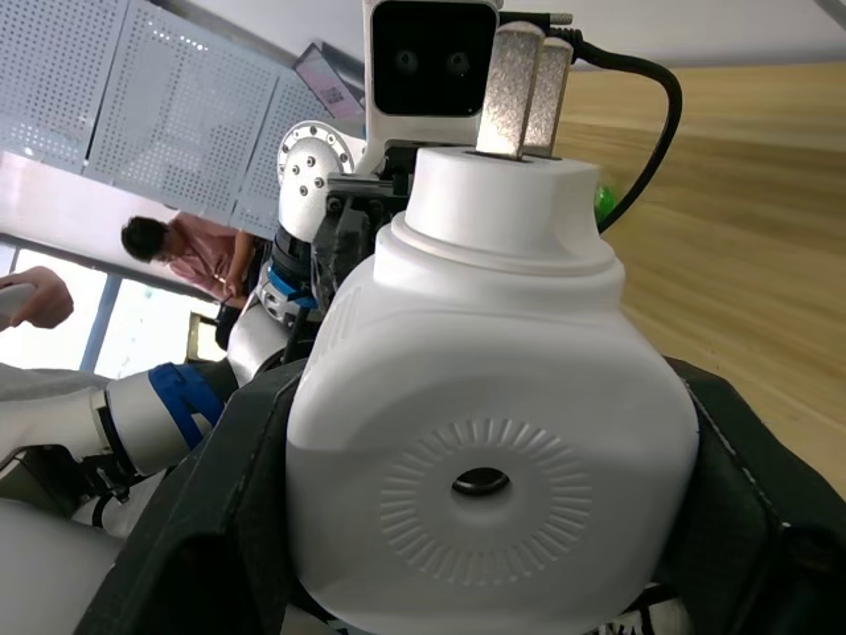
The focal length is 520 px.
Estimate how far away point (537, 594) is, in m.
0.079
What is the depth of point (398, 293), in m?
0.072
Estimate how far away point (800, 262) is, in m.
0.300
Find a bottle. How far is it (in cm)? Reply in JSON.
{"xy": [492, 435], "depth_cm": 6.8}
